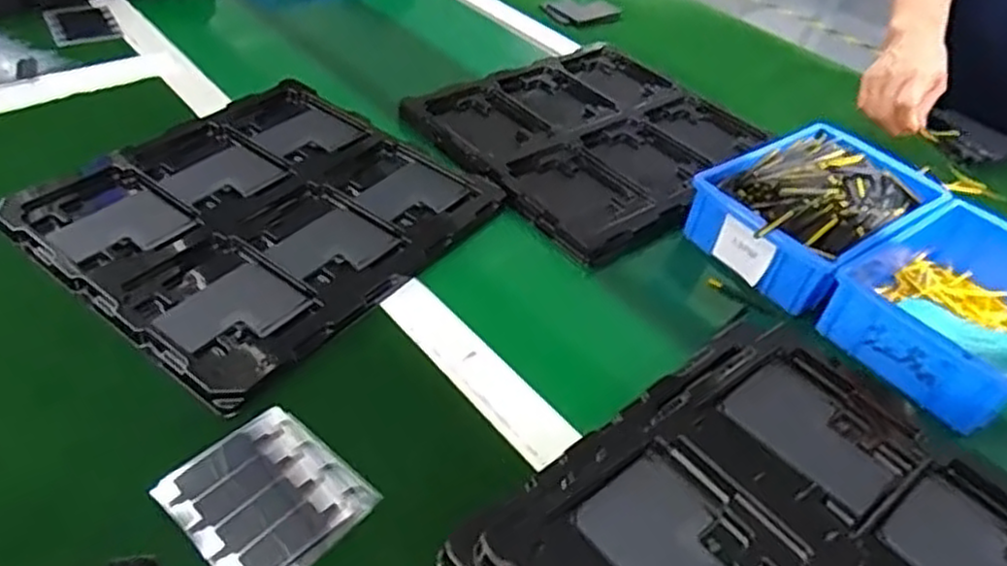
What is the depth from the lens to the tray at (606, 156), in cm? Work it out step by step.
Edge pixels: (400, 103), (767, 137)
True span parallel to the image plane ≈ 38.9 cm
Span in the image = √((767 − 400)² + (137 − 103)²) = 369 px
Focal length ≈ 730 px
Distance = focal length × true span ÷ span in the image = 730 × 38.9 ÷ 369 = 77.0 cm
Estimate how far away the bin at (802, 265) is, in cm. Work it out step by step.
Edge pixels: (683, 231), (950, 194)
True span parallel to the image plane ≈ 24.1 cm
Span in the image = √((950 − 683)² + (231 − 194)²) = 270 px
Distance = focal length × true span ÷ span in the image = 730 × 24.1 ÷ 270 = 65.2 cm
